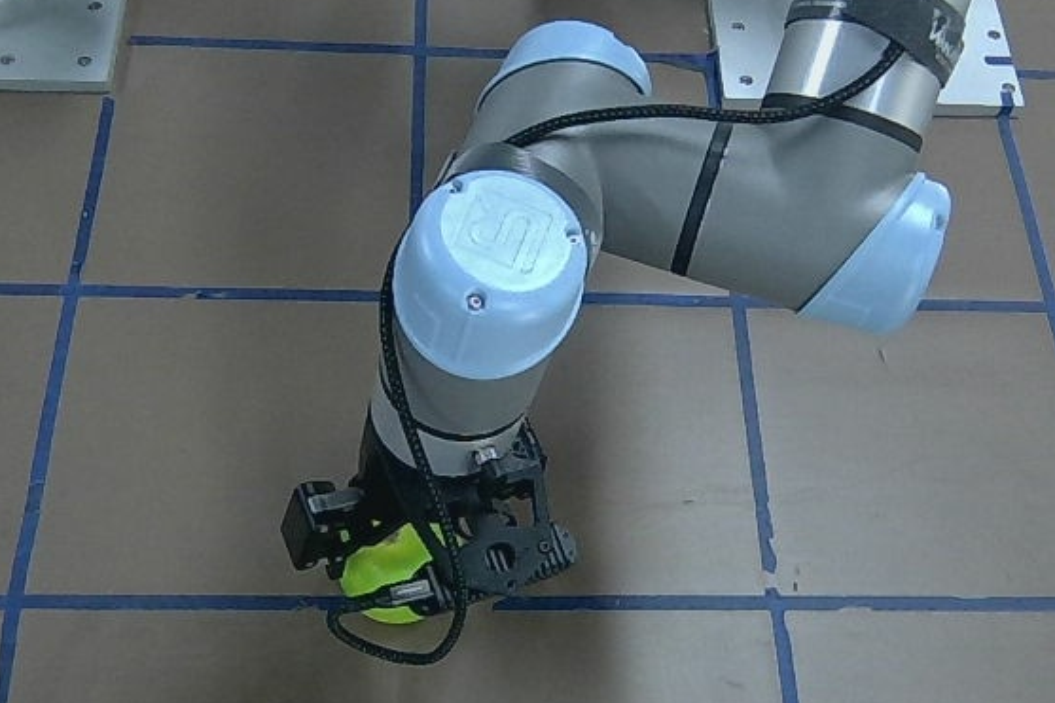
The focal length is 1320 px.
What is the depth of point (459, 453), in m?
0.627
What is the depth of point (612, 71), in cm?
61.3
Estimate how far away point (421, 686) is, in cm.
82.5
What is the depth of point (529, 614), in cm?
85.2
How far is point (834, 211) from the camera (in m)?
0.578
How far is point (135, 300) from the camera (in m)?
0.956
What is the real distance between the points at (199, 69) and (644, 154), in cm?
59.8
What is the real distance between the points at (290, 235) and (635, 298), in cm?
26.3
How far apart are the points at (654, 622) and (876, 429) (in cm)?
22.0
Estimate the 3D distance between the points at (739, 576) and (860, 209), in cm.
35.2
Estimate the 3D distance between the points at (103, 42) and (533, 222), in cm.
66.9
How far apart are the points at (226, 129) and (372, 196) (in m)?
0.134
